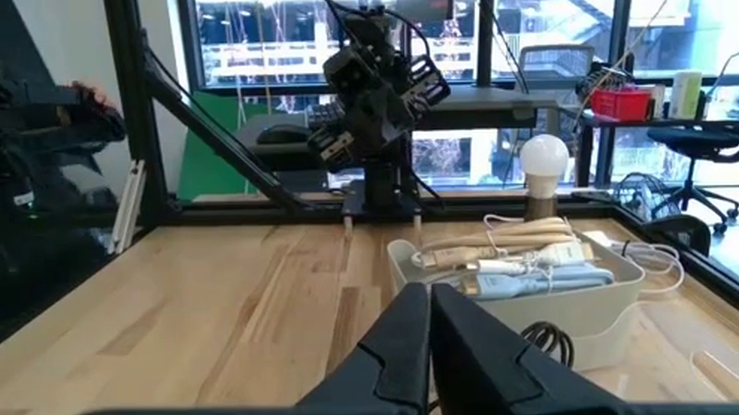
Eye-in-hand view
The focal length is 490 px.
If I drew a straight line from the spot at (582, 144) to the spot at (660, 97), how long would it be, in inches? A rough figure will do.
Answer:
19 in
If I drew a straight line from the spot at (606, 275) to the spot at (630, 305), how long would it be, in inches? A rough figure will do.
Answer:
1 in
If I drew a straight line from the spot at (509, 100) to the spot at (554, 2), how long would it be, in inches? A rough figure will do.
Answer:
113 in
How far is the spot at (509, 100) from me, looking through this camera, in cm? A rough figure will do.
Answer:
111 cm
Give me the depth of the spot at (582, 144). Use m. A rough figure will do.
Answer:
2.69 m
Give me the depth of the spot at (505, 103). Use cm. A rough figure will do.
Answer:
111 cm
